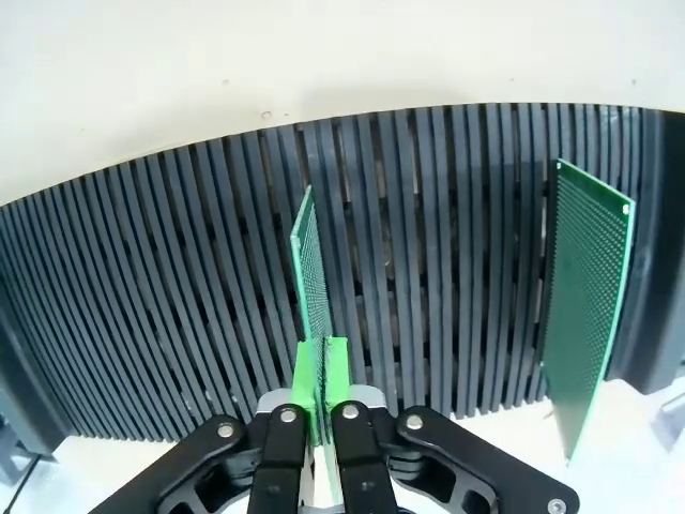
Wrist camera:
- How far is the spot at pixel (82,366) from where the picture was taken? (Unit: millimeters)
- Approximately 201 mm
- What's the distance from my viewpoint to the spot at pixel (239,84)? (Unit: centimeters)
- Approximately 16.6 cm
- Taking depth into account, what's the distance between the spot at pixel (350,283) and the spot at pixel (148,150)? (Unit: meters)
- Approximately 0.124 m
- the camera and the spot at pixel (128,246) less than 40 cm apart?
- Yes
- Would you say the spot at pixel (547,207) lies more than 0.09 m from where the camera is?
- Yes
